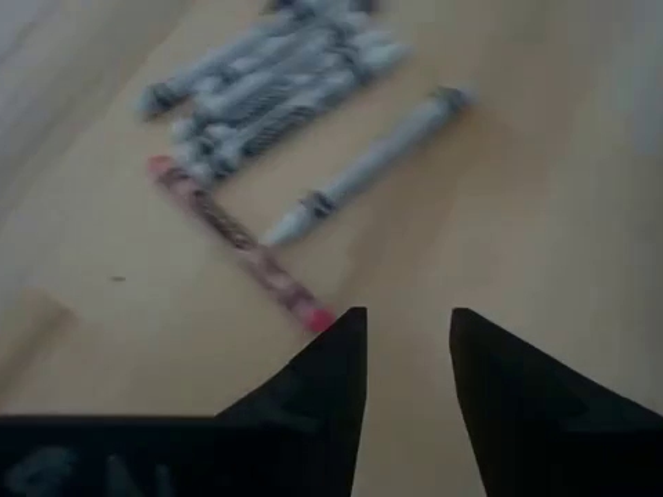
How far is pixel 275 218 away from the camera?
0.531ft

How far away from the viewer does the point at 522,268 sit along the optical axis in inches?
5.85

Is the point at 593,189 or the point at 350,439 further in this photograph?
the point at 593,189

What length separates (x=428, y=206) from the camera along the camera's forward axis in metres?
0.157

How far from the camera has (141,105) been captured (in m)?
0.179

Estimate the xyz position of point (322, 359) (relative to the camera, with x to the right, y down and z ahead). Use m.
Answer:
(-0.001, 0.019, 0.076)

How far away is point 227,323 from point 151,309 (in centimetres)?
2.7

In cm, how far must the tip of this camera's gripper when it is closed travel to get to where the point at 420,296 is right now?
4.3

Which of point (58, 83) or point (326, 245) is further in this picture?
point (58, 83)

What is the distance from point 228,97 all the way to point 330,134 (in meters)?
0.040

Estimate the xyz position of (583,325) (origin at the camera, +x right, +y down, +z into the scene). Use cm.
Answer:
(8.4, 2.6, 14.2)

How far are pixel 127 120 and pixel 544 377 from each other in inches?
6.74

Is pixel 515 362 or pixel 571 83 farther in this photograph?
pixel 571 83

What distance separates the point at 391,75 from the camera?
0.564 ft

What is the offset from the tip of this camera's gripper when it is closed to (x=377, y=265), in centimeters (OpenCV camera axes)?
(-0.4, -1.4, 4.6)

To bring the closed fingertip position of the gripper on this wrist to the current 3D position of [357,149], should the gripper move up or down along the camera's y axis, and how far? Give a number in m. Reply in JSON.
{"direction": "up", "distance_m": 0.056}

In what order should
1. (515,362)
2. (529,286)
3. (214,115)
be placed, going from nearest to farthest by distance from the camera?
(515,362) < (529,286) < (214,115)

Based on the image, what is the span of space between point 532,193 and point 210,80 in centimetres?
12.6

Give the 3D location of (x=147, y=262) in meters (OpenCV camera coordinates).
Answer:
(-0.064, 0.005, 0.162)

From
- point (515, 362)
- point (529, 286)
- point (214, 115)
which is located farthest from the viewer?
point (214, 115)

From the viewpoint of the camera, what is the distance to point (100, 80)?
0.603ft

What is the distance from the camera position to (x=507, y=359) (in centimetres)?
7.4

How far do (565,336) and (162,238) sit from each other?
14.3 cm

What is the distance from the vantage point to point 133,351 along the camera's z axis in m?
0.155

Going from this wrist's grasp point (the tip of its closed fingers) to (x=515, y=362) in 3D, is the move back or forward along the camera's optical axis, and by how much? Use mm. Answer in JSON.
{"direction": "back", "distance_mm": 35}

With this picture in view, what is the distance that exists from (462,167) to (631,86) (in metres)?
0.075

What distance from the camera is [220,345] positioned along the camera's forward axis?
0.500ft
